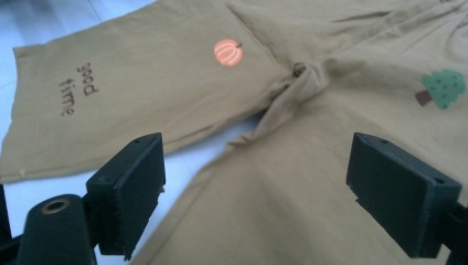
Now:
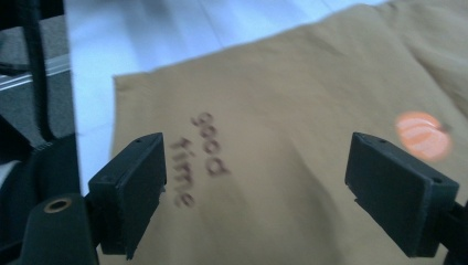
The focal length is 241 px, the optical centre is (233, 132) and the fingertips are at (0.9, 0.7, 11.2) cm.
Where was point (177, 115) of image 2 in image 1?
[66, 67]
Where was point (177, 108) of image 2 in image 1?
[65, 63]
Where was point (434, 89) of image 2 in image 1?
[237, 26]
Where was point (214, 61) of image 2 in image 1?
[94, 31]
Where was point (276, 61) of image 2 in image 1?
[138, 25]
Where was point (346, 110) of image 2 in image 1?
[184, 48]
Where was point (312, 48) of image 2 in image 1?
[163, 13]
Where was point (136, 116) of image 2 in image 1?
[34, 72]
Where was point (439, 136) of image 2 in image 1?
[237, 50]
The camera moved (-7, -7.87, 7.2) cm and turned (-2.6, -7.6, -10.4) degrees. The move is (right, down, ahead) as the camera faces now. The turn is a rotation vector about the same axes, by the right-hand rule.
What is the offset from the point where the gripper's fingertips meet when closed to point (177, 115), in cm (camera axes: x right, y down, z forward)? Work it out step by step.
Same point in image 1: (66, 67)
Lens distortion: small
Without the rotation = (66, 67) rotated by (2.6, 7.6, 10.4) degrees = (121, 36)
Disparity in y = 36 − 115 = -79 px
Pixels from centre = 36 − 132 = -96 px
Depth = (focal length × move down − pixels from centre × move ahead) ÷ disparity = (241 × (-7.87) − (-96) × 7.2) ÷ (-79) = (-1896.67 − (-691.2)) ÷ (-79) = -1205.47 ÷ (-79) = 15.3 cm
Right of the camera = (x − centre x) × depth ÷ focal length = (177 − 233) × 15.3 ÷ 241 = -3.6 cm
Down from the camera = (y − centre y) × depth ÷ focal length = (115 − 132) × 15.3 ÷ 241 = -1.1 cm
Offset = (right, down, depth) − fingertips = (-3.6, -1.1, 15.3) − (0.9, 0.7, 11.2) = (-4.5, -1.8, 4.1) cm
Between the fingers? no
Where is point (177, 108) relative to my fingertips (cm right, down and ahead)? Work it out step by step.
Same point in image 1: (65, 63)
Lens distortion: small
Without the rotation = (65, 63) rotated by (2.6, 7.6, 10.4) degrees = (121, 32)
Disparity in y = 32 − 108 = -76 px
Pixels from centre = 32 − 132 = -100 px
Depth = (focal length × move down − pixels from centre × move ahead) ÷ disparity = (241 × (-7.87) − (-100) × 7.2) ÷ (-76) = (-1896.67 − (-720)) ÷ (-76) = -1176.67 ÷ (-76) = 15.5 cm
Right of the camera = (x − centre x) × depth ÷ focal length = (177 − 233) × 15.5 ÷ 241 = -3.6 cm
Down from the camera = (y − centre y) × depth ÷ focal length = (108 − 132) × 15.5 ÷ 241 = -1.5 cm
Offset = (right, down, depth) − fingertips = (-3.6, -1.5, 15.5) − (0.9, 0.7, 11.2) = (-4.5, -2.2, 4.3) cm
Between the fingers? no
